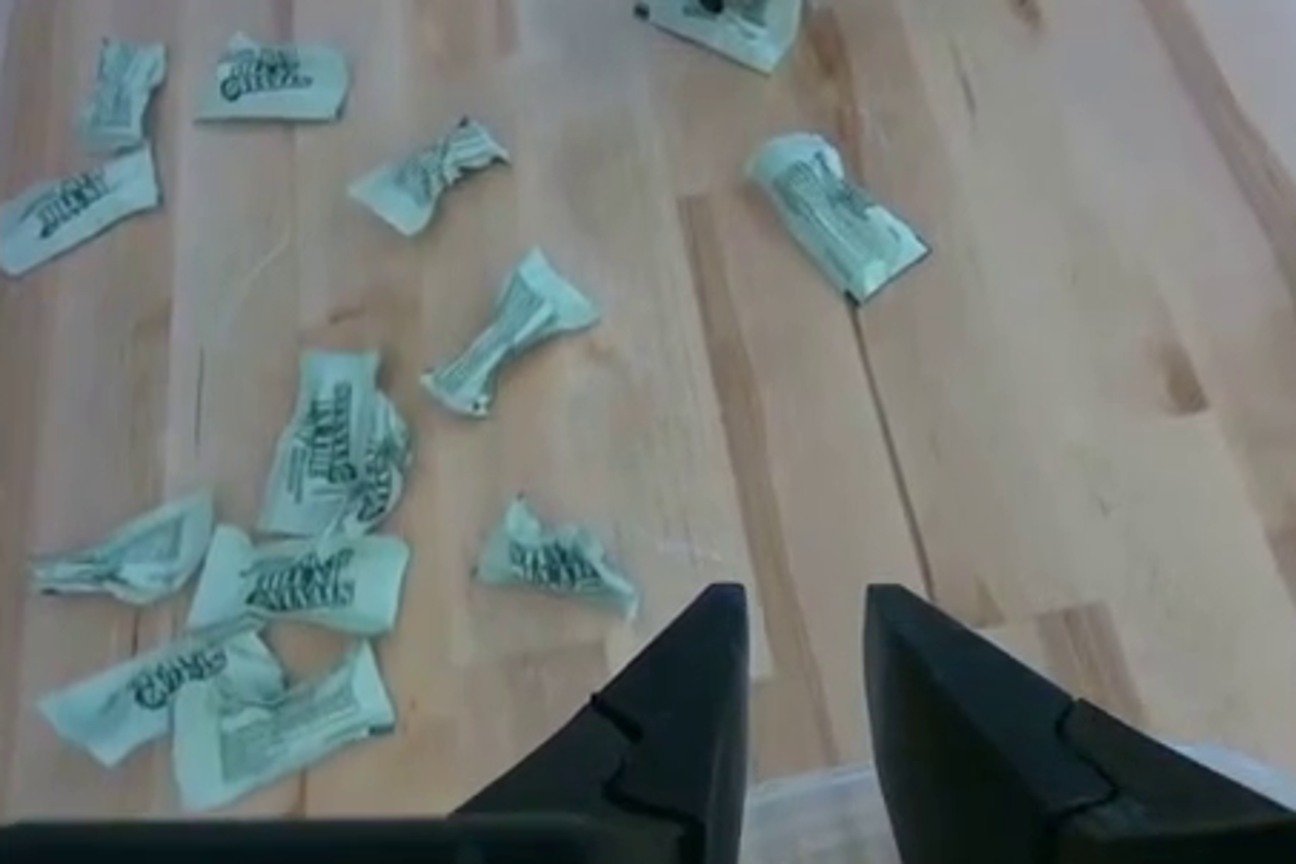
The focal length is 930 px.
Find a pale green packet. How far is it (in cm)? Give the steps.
Location: (401, 190)
Endpoints: (379, 213), (484, 129)
Apparent size = √((484 - 379)² + (213 - 129)²) = 134 px
Physical size ≈ 4.5 cm
Depth = focal length · physical size / apparent size = 930 · 4.5 / 134 = 31.2 cm
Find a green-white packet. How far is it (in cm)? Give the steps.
Location: (859, 238)
Endpoints: (801, 242), (856, 189)
Apparent size = √((856 - 801)² + (242 - 189)²) = 76 px
Physical size ≈ 2.4 cm
Depth = focal length · physical size / apparent size = 930 · 2.4 / 76 = 29.4 cm
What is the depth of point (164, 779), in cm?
25.5
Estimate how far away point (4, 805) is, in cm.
26.0
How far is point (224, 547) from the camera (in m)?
0.272
